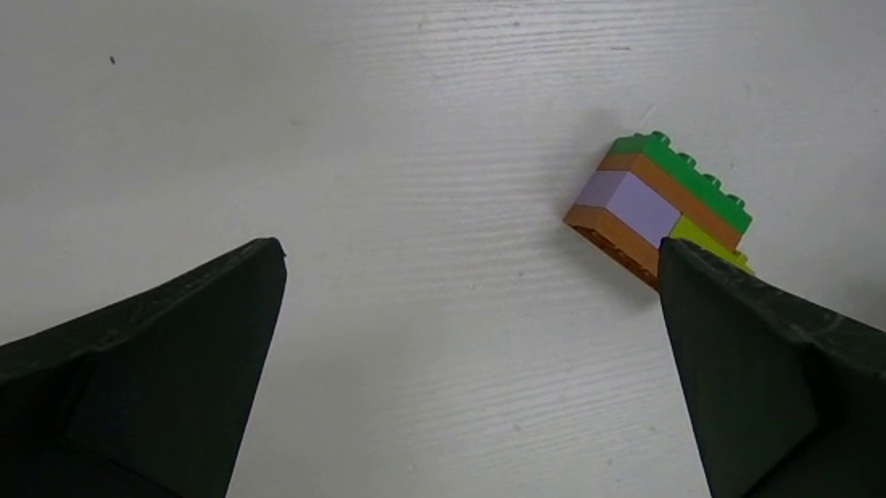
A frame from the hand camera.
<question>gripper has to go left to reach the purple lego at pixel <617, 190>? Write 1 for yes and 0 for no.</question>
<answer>0</answer>
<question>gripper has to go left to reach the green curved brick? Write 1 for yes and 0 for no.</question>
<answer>0</answer>
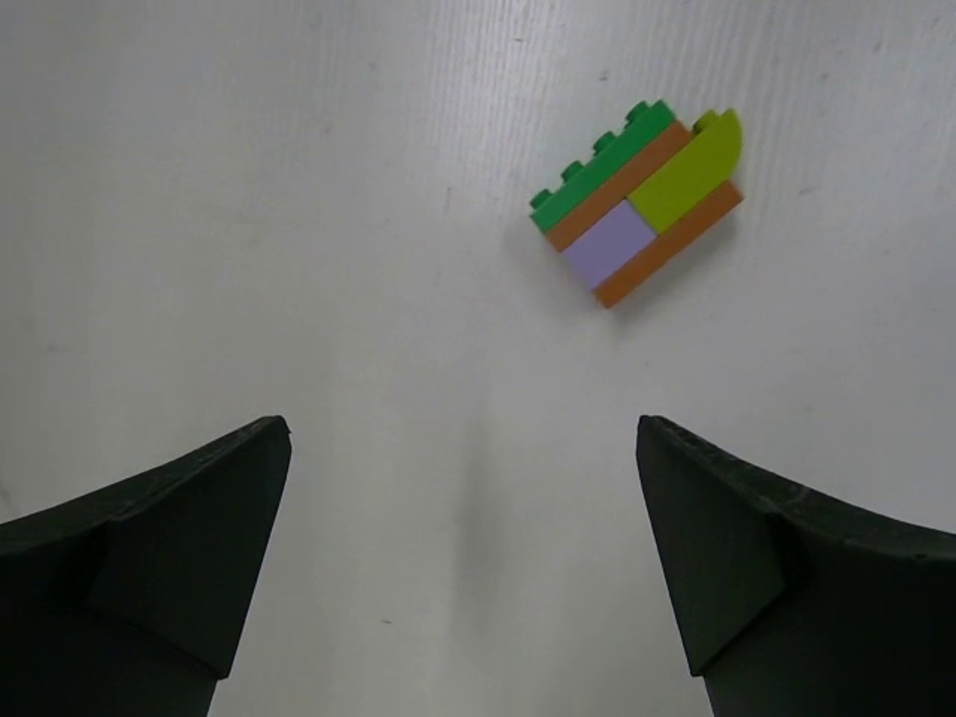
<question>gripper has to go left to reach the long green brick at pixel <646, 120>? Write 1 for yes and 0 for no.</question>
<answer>0</answer>
